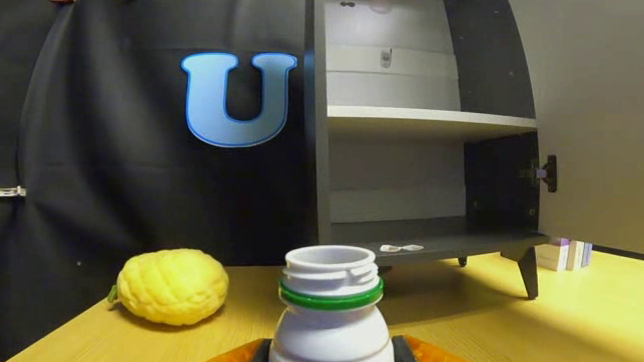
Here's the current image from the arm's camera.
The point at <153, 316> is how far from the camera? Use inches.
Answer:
Close to 16.1 in.
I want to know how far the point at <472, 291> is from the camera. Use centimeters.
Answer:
Roughly 53.4 cm from the viewpoint.
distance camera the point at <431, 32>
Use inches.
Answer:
Approximately 28.2 in.
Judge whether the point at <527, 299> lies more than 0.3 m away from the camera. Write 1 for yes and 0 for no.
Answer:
1
